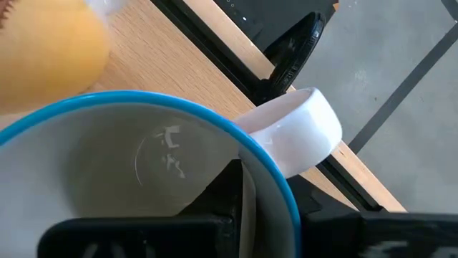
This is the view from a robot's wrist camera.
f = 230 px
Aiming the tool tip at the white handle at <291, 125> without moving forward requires 1 centimeter to the right and 3 centimeters up.
